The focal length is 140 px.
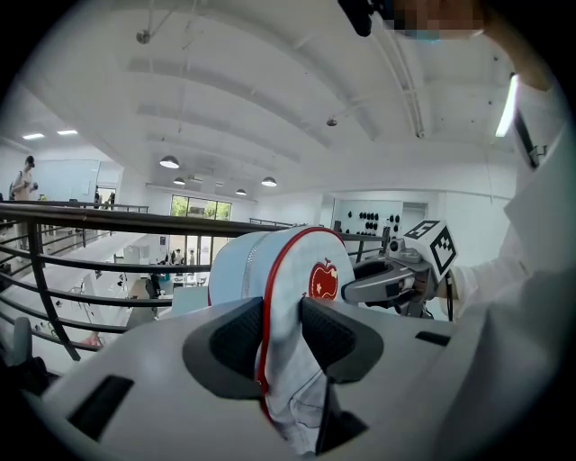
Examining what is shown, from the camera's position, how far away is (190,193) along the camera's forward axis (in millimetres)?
6515

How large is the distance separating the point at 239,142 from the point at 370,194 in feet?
17.299

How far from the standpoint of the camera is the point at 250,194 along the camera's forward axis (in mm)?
7879

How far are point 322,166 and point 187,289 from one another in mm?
5310

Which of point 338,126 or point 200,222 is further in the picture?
point 338,126

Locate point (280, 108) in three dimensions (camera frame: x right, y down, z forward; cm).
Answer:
(-18.2, -312.9, 278.3)

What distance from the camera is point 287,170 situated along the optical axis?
6.268 metres

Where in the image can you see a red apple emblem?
(324,280)

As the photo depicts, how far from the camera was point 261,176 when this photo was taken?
700.4 centimetres

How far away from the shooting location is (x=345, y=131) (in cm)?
321.2

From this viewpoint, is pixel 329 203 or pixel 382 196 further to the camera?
pixel 329 203

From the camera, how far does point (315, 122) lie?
3.192 meters

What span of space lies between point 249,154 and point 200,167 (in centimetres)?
299.7

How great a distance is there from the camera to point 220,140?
4.147 m

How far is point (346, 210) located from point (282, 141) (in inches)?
154.90

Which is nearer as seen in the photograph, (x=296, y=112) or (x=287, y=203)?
(x=296, y=112)

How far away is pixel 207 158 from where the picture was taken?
5.215m

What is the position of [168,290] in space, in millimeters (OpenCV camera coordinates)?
(-5661, 2864, 4940)
